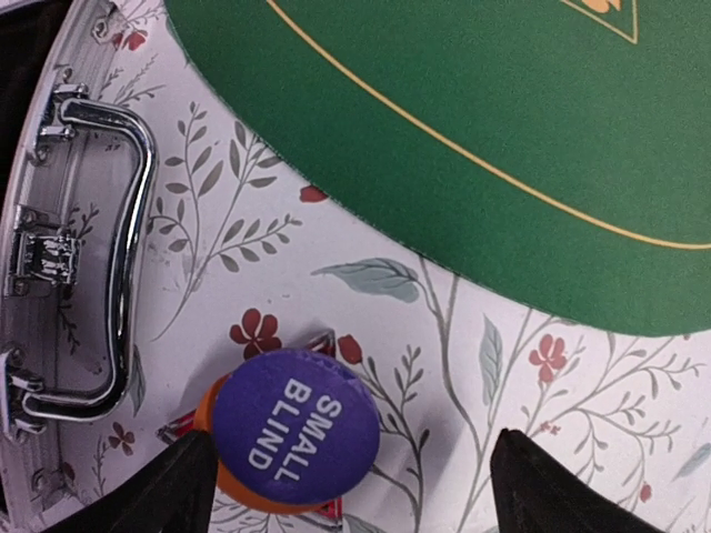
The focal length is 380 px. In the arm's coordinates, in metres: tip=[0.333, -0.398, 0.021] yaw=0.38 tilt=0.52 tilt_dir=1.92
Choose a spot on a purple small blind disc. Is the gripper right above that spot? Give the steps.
Purple small blind disc: at (294, 428)
Going straight down, the gripper lands at: (353, 453)
Offset right in the image ≈ -0.015 m
Offset up in the image ≈ 0.008 m
Image right, in the arm's axes = (cos(yaw), sin(yaw)) = (cos(0.38), sin(0.38)) = (0.929, 0.371)
Image up, in the arm's axes = (-sin(yaw), cos(yaw)) = (-0.371, 0.929)
Move = offset right · image right + offset up · image up = -0.015 · (0.929, 0.371) + 0.008 · (-0.371, 0.929) = (-0.017, 0.002) m
New position = tip + move = (0.333, -0.398) + (-0.017, 0.002) = (0.316, -0.396) m
Length of the move = √((-0.017)² + 0.002²) = 0.017 m
Lined up (within 0.02 m)? 0.017 < 0.02, so yes
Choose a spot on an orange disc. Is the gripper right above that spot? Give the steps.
Orange disc: at (206, 424)
Going straight down, the gripper lands at: (353, 453)
Offset right in the image ≈ -0.042 m
Offset up in the image ≈ 0.006 m
Image right, in the arm's axes = (cos(yaw), sin(yaw)) = (cos(0.38), sin(0.38)) = (0.929, 0.371)
Image up, in the arm's axes = (-sin(yaw), cos(yaw)) = (-0.371, 0.929)
Move = offset right · image right + offset up · image up = -0.042 · (0.929, 0.371) + 0.006 · (-0.371, 0.929) = (-0.041, -0.010) m
New position = tip + move = (0.333, -0.398) + (-0.041, -0.010) = (0.292, -0.408) m
Length of the move = √((-0.041)² + (-0.010)²) = 0.042 m
Lined up (within 0.02 m)? 0.042 ≥ 0.02, so no
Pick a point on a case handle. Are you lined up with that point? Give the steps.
Case handle: at (121, 255)
Going straight down, the gripper lands at: (353, 453)
Offset right in the image ≈ -0.072 m
Offset up in the image ≈ 0.055 m
Image right, in the arm's axes = (cos(yaw), sin(yaw)) = (cos(0.38), sin(0.38)) = (0.929, 0.371)
Image up, in the arm's axes = (-sin(yaw), cos(yaw)) = (-0.371, 0.929)
Move = offset right · image right + offset up · image up = -0.072 · (0.929, 0.371) + 0.055 · (-0.371, 0.929) = (-0.087, 0.024) m
New position = tip + move = (0.333, -0.398) + (-0.087, 0.024) = (0.246, -0.374) m
Length of the move = √((-0.087)² + 0.024²) = 0.090 m
Lined up (within 0.02 m)? 0.090 ≥ 0.02, so no
